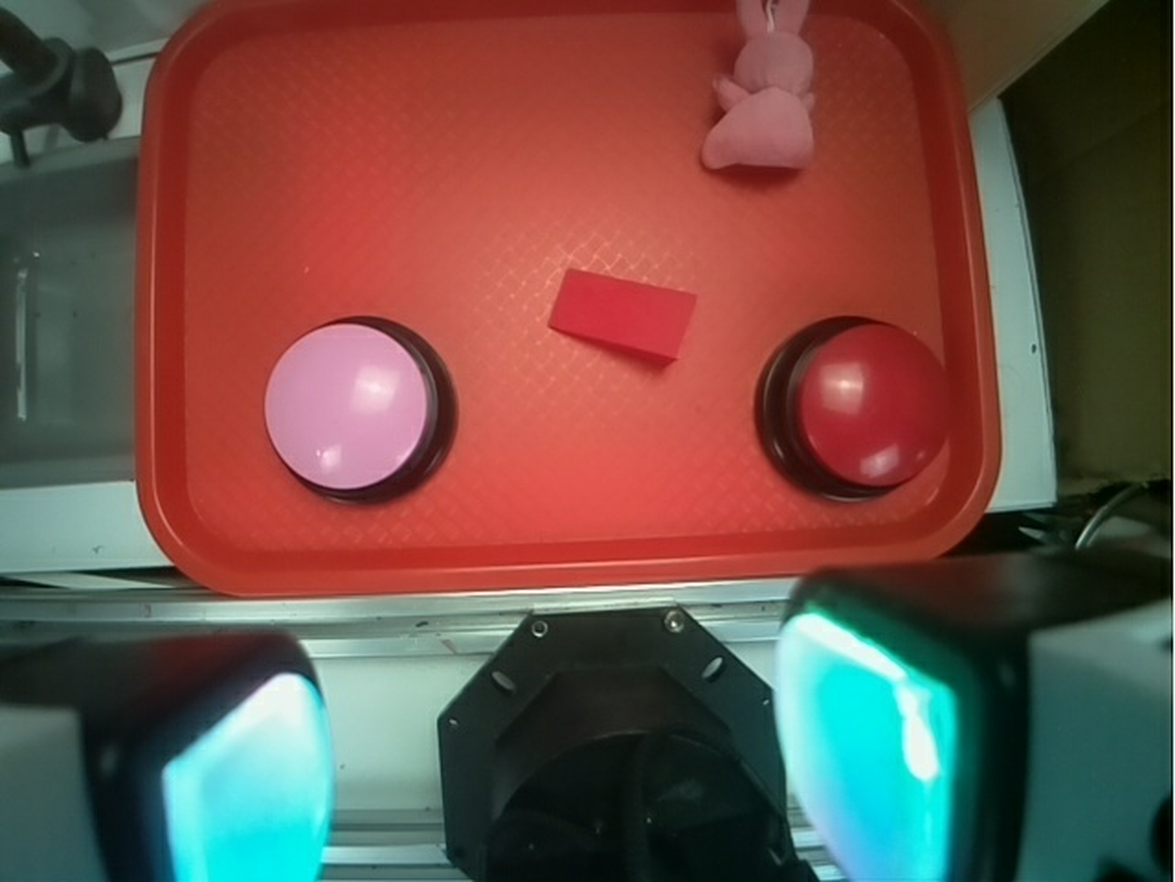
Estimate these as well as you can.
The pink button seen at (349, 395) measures 0.071 m across.
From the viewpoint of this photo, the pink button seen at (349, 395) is 0.254 m away.
